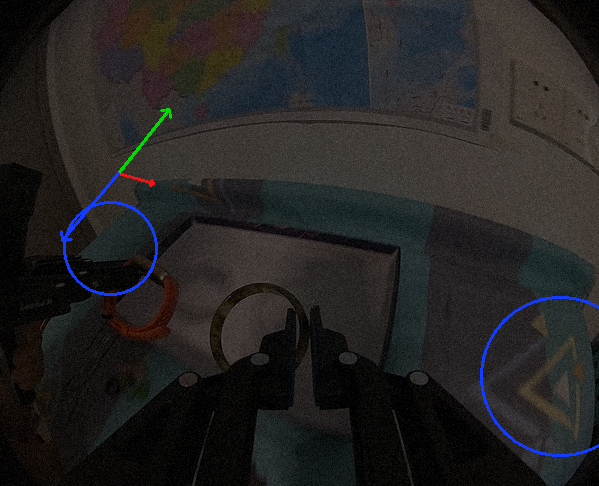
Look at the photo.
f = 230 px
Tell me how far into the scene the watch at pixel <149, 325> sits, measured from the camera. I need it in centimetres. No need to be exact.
12
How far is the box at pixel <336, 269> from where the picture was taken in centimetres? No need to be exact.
25
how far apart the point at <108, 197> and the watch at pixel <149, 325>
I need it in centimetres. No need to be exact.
96
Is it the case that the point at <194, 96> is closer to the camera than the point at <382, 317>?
no
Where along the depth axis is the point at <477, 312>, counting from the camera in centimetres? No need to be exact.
18
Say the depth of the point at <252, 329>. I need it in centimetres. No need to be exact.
21
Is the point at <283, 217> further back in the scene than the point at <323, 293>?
yes
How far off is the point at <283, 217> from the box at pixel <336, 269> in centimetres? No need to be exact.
15
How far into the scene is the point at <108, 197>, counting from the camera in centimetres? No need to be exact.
69
